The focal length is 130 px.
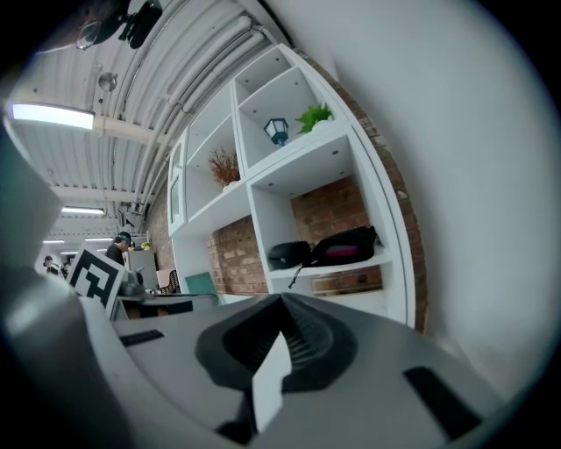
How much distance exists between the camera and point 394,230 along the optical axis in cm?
17.3

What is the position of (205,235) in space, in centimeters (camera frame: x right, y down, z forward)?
(-53.5, 7.6, 85.4)

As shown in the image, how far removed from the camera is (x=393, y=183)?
408 mm

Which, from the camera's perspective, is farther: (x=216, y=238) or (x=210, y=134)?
(x=216, y=238)

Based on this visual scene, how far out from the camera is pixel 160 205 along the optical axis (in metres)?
1.887

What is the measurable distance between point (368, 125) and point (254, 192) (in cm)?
58.0

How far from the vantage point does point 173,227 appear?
60.8cm

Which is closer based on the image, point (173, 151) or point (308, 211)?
point (308, 211)

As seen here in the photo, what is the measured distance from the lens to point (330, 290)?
513 millimetres

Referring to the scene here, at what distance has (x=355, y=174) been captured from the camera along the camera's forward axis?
0.351m

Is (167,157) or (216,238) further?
(167,157)

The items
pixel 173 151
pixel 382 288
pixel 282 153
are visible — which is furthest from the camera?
pixel 173 151

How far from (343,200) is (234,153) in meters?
0.560

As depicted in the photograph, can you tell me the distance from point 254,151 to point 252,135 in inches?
3.23

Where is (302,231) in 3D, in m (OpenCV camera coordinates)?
(0.094, 0.029, 0.587)

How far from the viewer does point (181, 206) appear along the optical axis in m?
0.537

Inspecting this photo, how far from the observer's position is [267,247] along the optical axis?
32.1 cm

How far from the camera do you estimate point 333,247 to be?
230 mm

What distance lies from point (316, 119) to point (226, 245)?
0.846 meters

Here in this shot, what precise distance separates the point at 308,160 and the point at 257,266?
61.2 centimetres

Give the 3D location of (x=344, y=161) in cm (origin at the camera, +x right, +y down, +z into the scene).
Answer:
(16.6, -16.6, 31.1)

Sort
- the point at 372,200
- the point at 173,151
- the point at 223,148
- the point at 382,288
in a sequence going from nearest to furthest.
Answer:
the point at 372,200
the point at 382,288
the point at 223,148
the point at 173,151

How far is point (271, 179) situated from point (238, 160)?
12.7 cm
